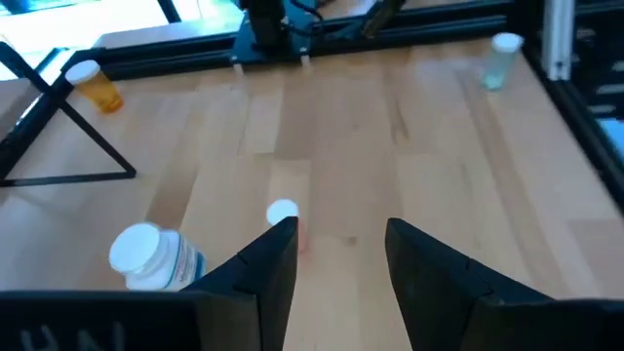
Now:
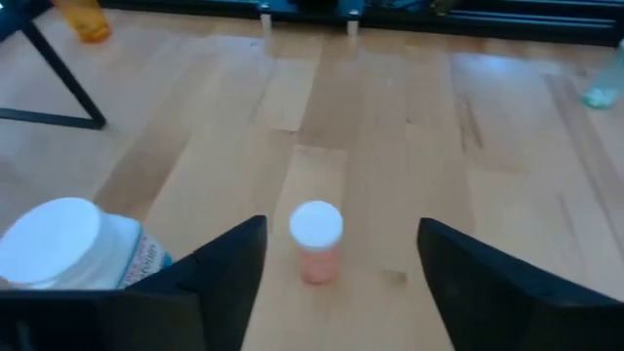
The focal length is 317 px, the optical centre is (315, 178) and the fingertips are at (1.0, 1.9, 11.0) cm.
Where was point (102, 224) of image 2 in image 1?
[160, 239]
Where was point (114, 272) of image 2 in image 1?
[169, 266]
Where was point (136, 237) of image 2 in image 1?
[178, 243]
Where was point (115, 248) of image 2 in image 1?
[168, 251]
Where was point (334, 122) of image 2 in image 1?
[299, 139]
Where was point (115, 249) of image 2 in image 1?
[168, 252]
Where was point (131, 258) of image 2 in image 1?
[177, 256]
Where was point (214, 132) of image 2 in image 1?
[213, 164]
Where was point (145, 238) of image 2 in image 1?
[183, 242]
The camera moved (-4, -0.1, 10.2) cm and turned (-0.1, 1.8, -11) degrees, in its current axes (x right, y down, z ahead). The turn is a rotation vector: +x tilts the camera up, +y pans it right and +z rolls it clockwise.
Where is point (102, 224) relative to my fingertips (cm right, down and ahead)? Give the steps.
In image 1: (160, 239)
Lens distortion: small
Corrected for the turn = (160, 239) rotated by (0.1, -1.8, 11) degrees = (139, 207)
Disparity in x = 139 - 102 = 37 px
Pixels from centre = 139 - 315 = -176 px
Depth = (focal length * move right - pixels from centre * move ahead) / disparity = (317 * (-4) - (-176) * 10.2) / 37 = (-1268 - (-1795.2)) / 37 = 527.2 / 37 = 14.2 cm
Right of the camera = (x - centre x) * depth / focal length = (102 - 315) * 14.2 / 317 = -9.5 cm
Down from the camera = (y - centre y) * depth / focal length = (224 - 178) * 14.2 / 317 = 2.1 cm
Offset = (right, down, depth) - fingertips = (-9.5, 2.1, 14.2) - (1.0, 1.9, 11.0) = (-10.5, 0.2, 3.2) cm
Would closing now pinch that exact spot? no
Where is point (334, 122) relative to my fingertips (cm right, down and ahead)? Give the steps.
In image 1: (299, 139)
Lens distortion: small
Corrected for the turn = (299, 139) rotated by (0.1, -1.8, 11) degrees = (297, 135)
Disparity in x = 297 - 334 = -37 px
Pixels from centre = 297 - 315 = -18 px
Depth = (focal length * move right - pixels from centre * move ahead) / disparity = (317 * (-4) - (-18) * 10.2) / (-37) = (-1268 - (-183.6)) / (-37) = -1084.4 / (-37) = 29.3 cm
Right of the camera = (x - centre x) * depth / focal length = (334 - 315) * 29.3 / 317 = 1.8 cm
Down from the camera = (y - centre y) * depth / focal length = (122 - 178) * 29.3 / 317 = -5.2 cm
Offset = (right, down, depth) - fingertips = (1.8, -5.2, 29.3) - (1.0, 1.9, 11.0) = (0.8, -7.1, 18.3) cm
Would closing now pinch that exact spot? no
